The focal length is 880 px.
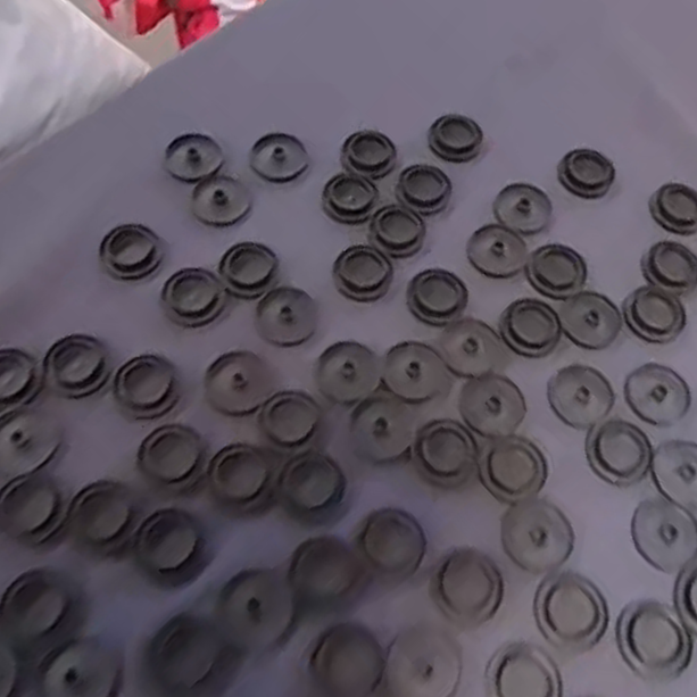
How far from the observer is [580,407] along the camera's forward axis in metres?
0.451

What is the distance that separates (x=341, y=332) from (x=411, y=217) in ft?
0.273

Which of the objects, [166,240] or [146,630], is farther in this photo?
[166,240]

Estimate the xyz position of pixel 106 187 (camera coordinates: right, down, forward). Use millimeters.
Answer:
(-138, -93, 498)

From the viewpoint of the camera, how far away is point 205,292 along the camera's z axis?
0.470 metres

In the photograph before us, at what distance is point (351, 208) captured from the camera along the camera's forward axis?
0.499 meters

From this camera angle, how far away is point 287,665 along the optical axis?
39.1 centimetres

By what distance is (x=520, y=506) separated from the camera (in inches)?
16.92

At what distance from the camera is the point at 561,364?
0.461m

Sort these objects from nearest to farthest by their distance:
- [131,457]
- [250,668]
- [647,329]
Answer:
1. [250,668]
2. [131,457]
3. [647,329]

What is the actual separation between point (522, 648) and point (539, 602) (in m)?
0.022

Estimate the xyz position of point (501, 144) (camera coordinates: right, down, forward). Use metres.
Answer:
(0.095, -0.126, 0.532)

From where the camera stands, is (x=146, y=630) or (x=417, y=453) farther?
(x=417, y=453)

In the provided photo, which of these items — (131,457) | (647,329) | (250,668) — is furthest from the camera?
(647,329)

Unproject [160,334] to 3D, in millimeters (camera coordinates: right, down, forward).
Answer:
(-97, -8, 458)

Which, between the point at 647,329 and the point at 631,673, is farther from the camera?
the point at 647,329

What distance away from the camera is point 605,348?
1.534 feet

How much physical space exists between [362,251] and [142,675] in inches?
9.34

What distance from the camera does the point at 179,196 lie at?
0.500 meters

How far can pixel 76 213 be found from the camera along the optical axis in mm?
489

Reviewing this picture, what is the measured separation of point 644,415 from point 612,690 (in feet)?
0.439

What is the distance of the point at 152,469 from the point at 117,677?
0.092 meters

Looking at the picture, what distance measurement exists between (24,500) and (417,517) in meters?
0.184
